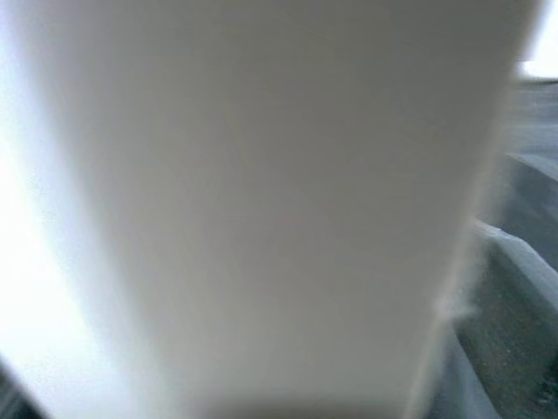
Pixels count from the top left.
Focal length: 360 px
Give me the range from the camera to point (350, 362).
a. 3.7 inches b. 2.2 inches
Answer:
b. 2.2 inches
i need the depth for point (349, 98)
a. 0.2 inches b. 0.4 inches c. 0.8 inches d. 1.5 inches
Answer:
d. 1.5 inches
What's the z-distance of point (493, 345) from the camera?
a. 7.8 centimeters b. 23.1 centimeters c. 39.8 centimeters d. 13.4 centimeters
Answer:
a. 7.8 centimeters
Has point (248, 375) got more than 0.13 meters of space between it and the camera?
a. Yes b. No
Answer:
b. No
